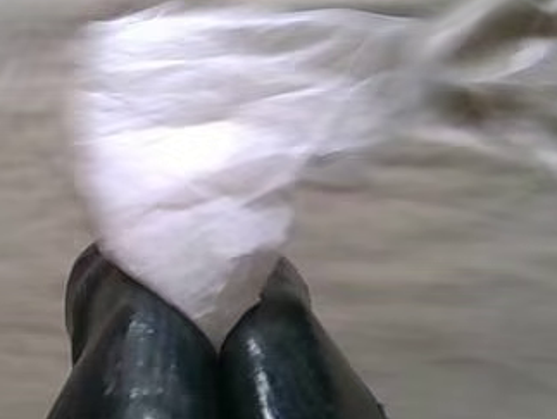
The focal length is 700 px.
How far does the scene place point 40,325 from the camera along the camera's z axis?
8.17 inches

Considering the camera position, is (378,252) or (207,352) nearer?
(207,352)

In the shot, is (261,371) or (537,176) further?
(537,176)

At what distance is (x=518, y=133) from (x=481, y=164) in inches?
0.95

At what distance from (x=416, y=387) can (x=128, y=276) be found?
0.548ft

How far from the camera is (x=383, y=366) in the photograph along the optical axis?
222 millimetres

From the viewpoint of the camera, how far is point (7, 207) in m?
0.229

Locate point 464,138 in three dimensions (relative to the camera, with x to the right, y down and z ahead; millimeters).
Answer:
(71, -27, 279)

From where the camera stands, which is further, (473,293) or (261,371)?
(473,293)

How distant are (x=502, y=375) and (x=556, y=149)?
0.101m

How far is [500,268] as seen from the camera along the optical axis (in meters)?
0.250

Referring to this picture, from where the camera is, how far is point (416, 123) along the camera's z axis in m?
0.279

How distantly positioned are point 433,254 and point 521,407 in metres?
0.056

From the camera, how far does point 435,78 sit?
294 millimetres

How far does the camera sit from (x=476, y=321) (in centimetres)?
23.7

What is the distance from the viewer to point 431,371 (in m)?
0.224

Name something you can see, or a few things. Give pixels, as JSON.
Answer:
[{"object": "white tissue", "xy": [202, 143]}]

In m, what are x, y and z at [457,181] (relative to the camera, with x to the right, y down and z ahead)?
(0.066, -0.010, 0.267)
